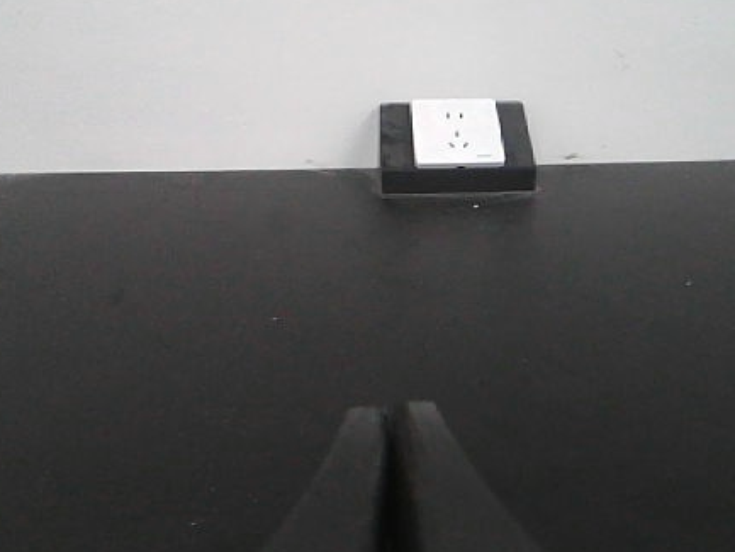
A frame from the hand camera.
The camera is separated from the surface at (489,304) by 56.5 centimetres.
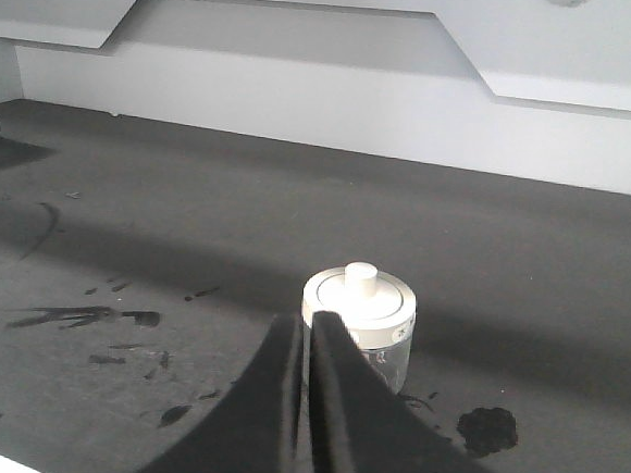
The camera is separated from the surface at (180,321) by 47.2 centimetres.
